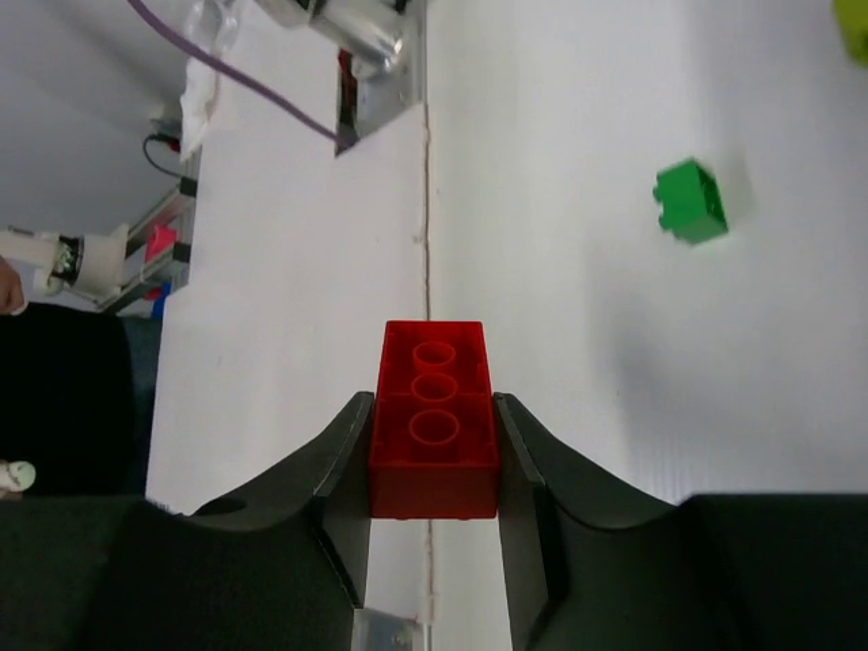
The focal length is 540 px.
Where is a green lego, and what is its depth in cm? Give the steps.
Position in the image: (685, 190)
Opposite edges: (677, 165), (699, 242)
Span in pixels = √((699 − 677)² + (242 − 165)²) = 80 px
Actual span ≈ 4.0 cm
Depth = focal length × actual span / span in pixels = 540 × 4.0 / 80 = 27.0 cm
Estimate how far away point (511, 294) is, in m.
0.359
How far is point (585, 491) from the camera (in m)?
0.082
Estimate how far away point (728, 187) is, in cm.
27.0
